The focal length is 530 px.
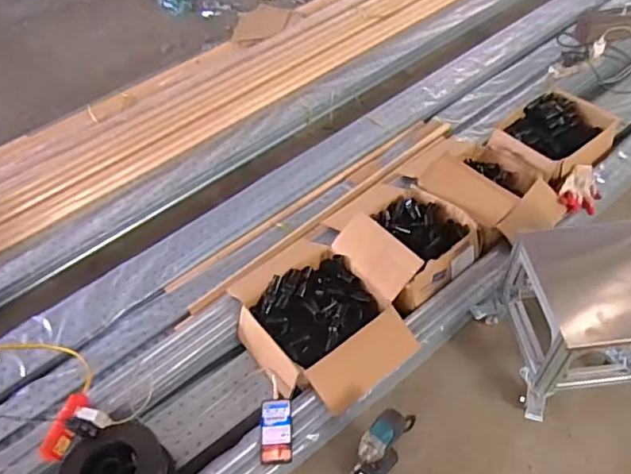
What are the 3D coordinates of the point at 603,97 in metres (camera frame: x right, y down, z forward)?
(1.146, -0.553, 2.129)

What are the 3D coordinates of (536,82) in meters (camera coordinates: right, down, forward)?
(0.875, -0.608, 2.129)

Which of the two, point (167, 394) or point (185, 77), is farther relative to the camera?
point (185, 77)

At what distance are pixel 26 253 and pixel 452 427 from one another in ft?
4.818

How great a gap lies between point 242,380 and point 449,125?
4.043ft

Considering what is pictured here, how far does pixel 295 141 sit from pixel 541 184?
0.944 m

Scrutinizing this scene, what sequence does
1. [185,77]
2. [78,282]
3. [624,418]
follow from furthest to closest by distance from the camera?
[185,77]
[78,282]
[624,418]

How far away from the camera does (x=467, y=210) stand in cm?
165.3

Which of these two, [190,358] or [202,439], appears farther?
[190,358]

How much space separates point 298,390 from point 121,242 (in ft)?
2.934

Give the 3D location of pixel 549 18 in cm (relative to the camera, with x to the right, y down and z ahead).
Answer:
(105.0, -97.5, 242.2)

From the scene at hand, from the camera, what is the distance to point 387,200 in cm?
168.8

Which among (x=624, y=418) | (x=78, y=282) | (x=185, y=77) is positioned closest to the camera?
(x=624, y=418)

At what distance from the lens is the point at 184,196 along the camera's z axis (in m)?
1.984

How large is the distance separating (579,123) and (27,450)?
195.1 cm

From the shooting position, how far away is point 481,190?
1670mm

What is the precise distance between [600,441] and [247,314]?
97.7 cm

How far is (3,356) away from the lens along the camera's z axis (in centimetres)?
154.0

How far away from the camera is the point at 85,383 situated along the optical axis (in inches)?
54.56

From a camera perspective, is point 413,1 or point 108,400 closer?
point 108,400

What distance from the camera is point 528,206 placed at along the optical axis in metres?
1.608

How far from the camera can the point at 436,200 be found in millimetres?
1660

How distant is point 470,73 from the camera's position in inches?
88.87
